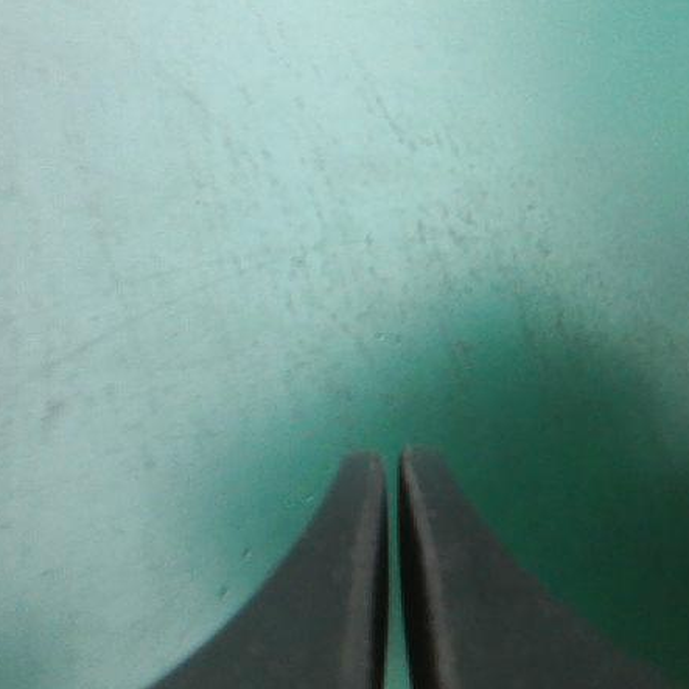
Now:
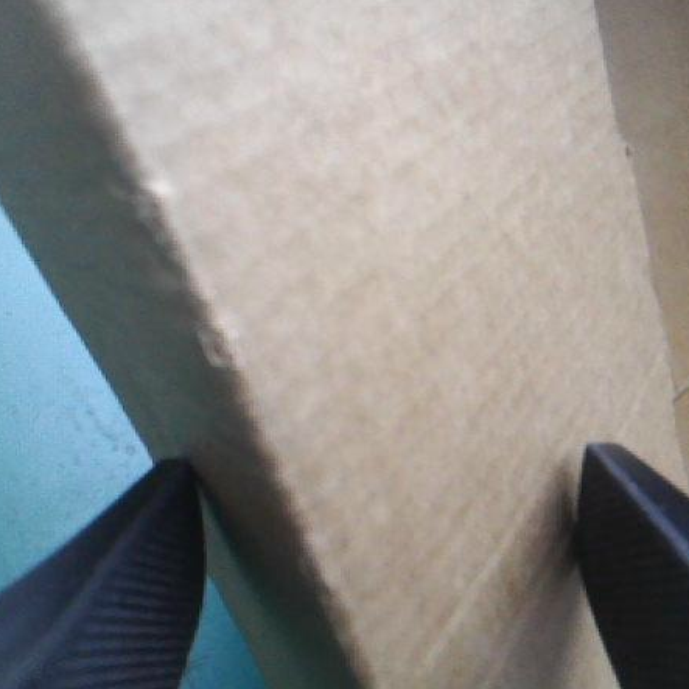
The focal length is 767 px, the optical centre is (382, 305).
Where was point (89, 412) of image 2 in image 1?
[382, 114]
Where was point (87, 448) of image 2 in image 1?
[383, 144]
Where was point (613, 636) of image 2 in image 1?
on the gripper
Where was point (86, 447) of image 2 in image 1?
[382, 142]
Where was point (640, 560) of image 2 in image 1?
on the gripper
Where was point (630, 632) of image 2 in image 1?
on the gripper
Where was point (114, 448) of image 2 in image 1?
[404, 153]
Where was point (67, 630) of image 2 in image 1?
on the gripper
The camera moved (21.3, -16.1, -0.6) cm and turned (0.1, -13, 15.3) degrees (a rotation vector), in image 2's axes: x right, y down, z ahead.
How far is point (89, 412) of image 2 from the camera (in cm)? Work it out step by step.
In image 1: (382, 114)
Lens distortion: small
Corrected for the turn = (382, 114) rotated by (-0.1, 13, -15.3) degrees = (505, 95)
Disparity in x = 505 − 89 = 416 px
Pixels from centre = 505 − 382 = 123 px
Depth = (focal length × move right − pixels from centre × move ahead) ÷ disparity = (767 × 21.3 − 123 × (-0.6)) ÷ 416 = (16337.1 − (-73.8)) ÷ 416 = 16410.9 ÷ 416 = 39.4 cm
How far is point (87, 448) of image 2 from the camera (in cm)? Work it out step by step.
In image 1: (383, 144)
Lens distortion: small
Corrected for the turn = (383, 144) rotated by (-0.1, 13, -15.3) degrees = (514, 124)
Disparity in x = 514 − 87 = 427 px
Pixels from centre = 514 − 382 = 132 px
Depth = (focal length × move right − pixels from centre × move ahead) ÷ disparity = (767 × 21.3 − 132 × (-0.6)) ÷ 427 = (16337.1 − (-79.2)) ÷ 427 = 16416.3 ÷ 427 = 38.4 cm
